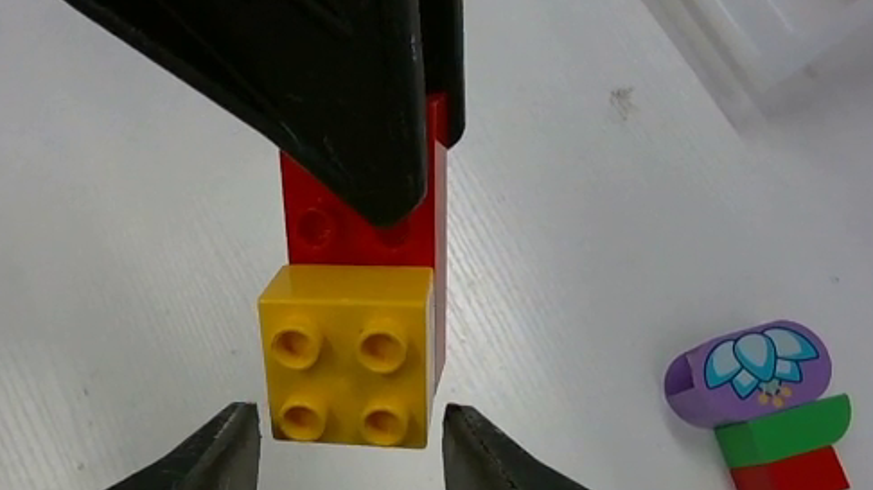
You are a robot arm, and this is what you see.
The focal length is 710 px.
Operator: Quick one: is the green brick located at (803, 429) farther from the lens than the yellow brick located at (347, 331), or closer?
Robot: farther
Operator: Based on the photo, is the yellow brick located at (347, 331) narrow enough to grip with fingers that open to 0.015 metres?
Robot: No
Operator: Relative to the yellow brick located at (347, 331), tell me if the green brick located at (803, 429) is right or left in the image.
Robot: right
